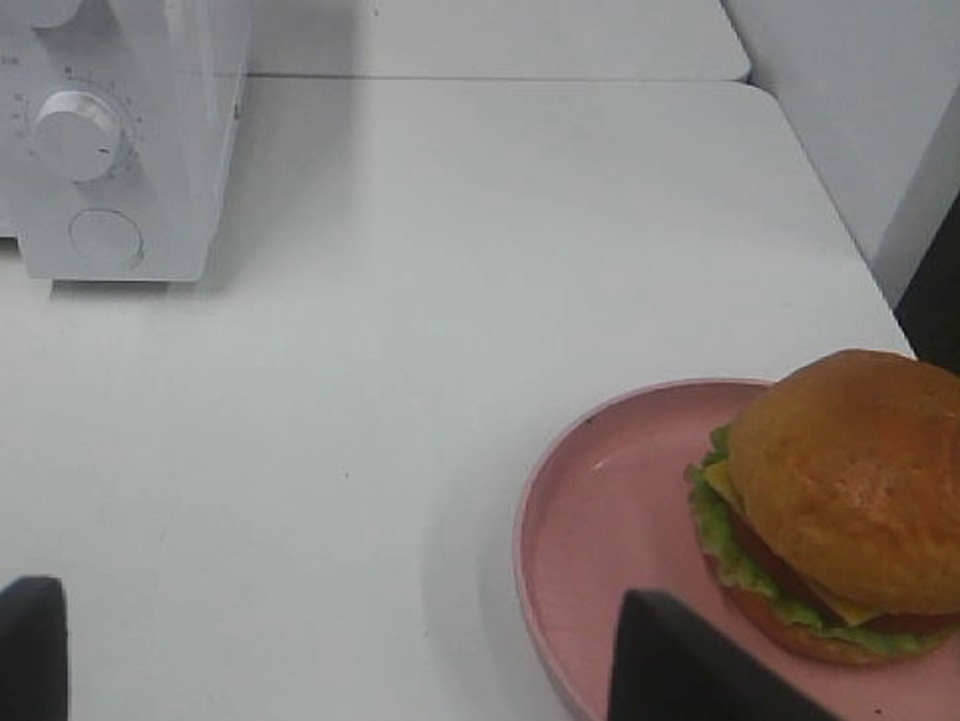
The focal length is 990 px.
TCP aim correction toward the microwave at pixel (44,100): Left by 4.8 inches, up by 1.5 inches
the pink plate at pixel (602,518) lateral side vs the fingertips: Right
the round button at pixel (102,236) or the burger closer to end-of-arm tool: The burger
